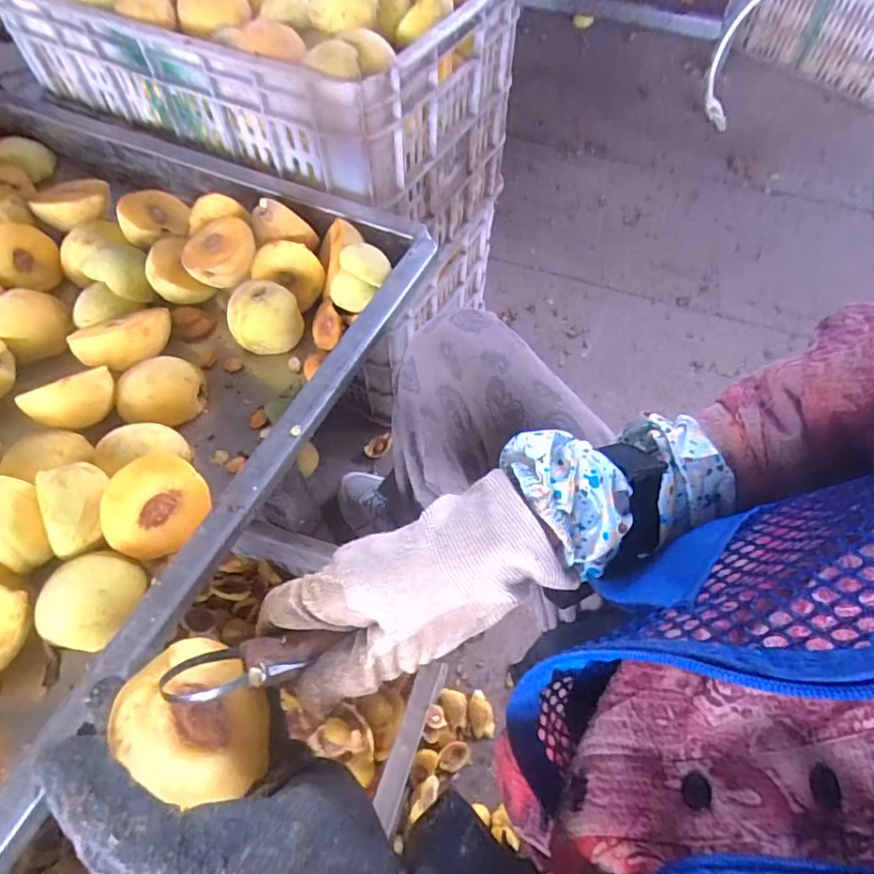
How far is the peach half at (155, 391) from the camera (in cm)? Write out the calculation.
Opposite edges: (115, 391), (206, 391)
Actual span ≈ 7.4 cm
Span in the image = 206 - 115 = 91 px
Focal length ≈ 540 px
Distance from the camera = focal length * actual span / span in the image = 540 * 7.4 / 91 = 43.9 cm
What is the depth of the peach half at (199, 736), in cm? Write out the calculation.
Opposite edges: (190, 638), (190, 809)
Actual span ≈ 7.8 cm
Span in the image = 809 - 638 = 171 px
Distance from the camera = focal length * actual span / span in the image = 540 * 7.8 / 171 = 24.6 cm
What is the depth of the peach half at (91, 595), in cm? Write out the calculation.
Opposite edges: (119, 555), (53, 646)
Actual span ≈ 7.4 cm
Span in the image = sqrt((119 - 53)^2 + (646 - 555)^2) = 112 px
Distance from the camera = focal length * actual span / span in the image = 540 * 7.4 / 112 = 35.7 cm
